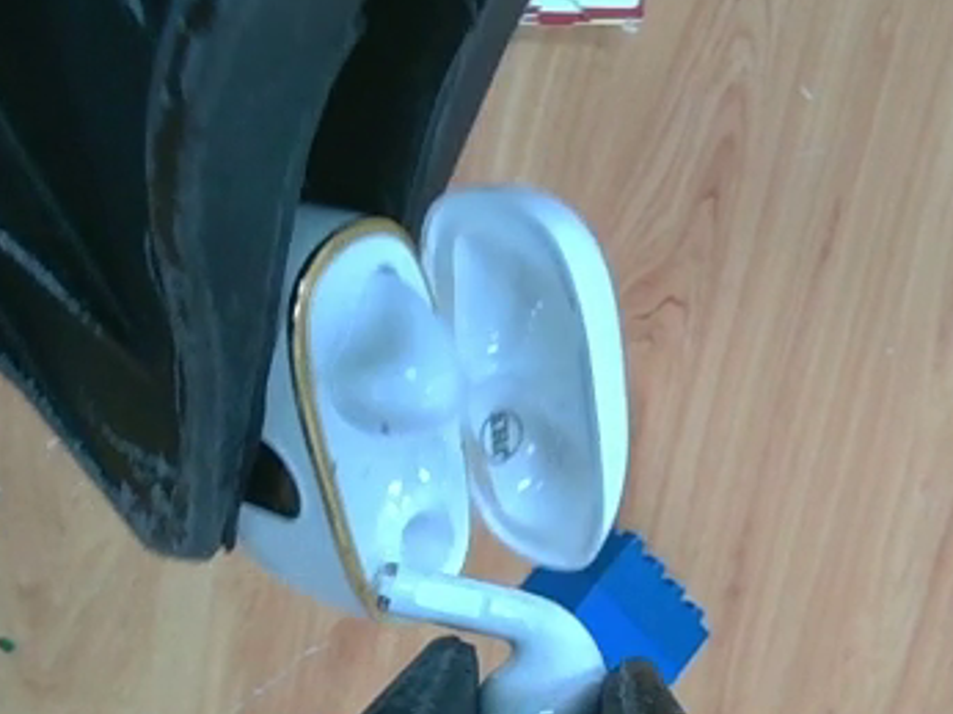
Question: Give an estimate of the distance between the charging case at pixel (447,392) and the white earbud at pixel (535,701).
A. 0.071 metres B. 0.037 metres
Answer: B. 0.037 metres

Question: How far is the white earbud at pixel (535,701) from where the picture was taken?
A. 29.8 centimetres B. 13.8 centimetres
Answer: B. 13.8 centimetres

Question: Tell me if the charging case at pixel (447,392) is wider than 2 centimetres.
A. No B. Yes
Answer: B. Yes

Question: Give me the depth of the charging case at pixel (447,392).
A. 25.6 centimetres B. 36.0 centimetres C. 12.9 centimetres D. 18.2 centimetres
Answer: C. 12.9 centimetres

